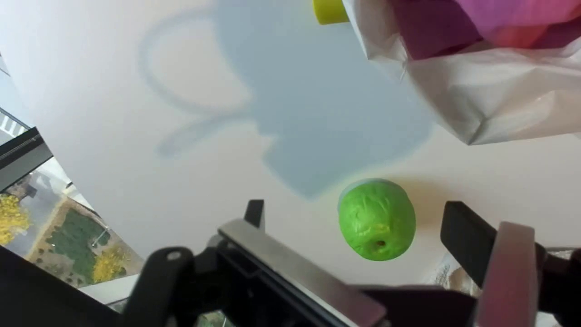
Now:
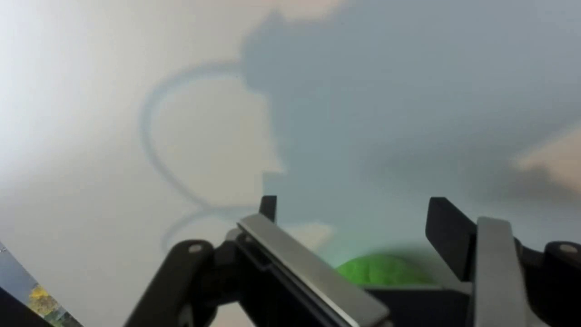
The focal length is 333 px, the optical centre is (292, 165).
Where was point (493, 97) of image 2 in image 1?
[416, 127]
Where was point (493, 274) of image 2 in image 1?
on the gripper
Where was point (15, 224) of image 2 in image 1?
[106, 193]
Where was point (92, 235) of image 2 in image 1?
[169, 199]
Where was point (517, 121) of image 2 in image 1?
[426, 138]
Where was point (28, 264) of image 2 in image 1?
[109, 222]
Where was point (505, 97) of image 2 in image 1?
[421, 128]
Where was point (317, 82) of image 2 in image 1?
[332, 115]
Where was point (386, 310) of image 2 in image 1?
on the gripper
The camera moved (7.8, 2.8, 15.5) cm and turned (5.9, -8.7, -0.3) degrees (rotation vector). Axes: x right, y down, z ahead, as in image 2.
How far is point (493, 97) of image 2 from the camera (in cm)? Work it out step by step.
In image 1: (416, 127)
Lens distortion: small
With the camera's turn undone = (416, 127) rotated by (-5.9, 8.7, 0.3) degrees = (477, 161)
Disparity in y = 161 - 97 = 64 px
Pixels from centre = 161 - 165 = -4 px
Depth = (focal length × move down - pixels from centre × move ahead) / disparity = (333 × 2.8 - (-4) × 15.5) / 64 = (932.4 - (-62)) / 64 = 994.4 / 64 = 15.5 cm
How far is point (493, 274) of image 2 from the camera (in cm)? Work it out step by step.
In image 1: it moves with the camera, so can't triangulate
Estimated depth ≈ 9.2 cm
